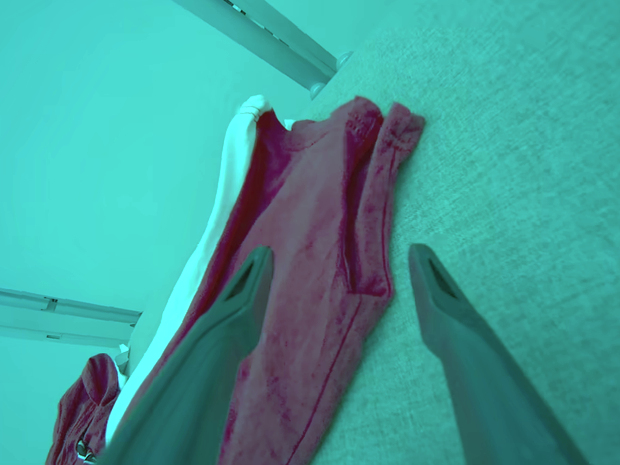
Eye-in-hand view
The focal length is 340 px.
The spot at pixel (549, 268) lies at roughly 9.7 cm from the camera.
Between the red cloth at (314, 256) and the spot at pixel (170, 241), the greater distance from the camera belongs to the spot at pixel (170, 241).
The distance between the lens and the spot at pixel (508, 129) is 12.1 cm.
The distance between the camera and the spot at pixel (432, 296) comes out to 8.4 cm.
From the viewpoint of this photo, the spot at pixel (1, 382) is 89.0 cm away.
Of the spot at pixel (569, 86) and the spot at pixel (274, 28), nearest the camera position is the spot at pixel (569, 86).
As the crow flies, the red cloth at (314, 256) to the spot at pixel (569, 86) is 11.5 cm.
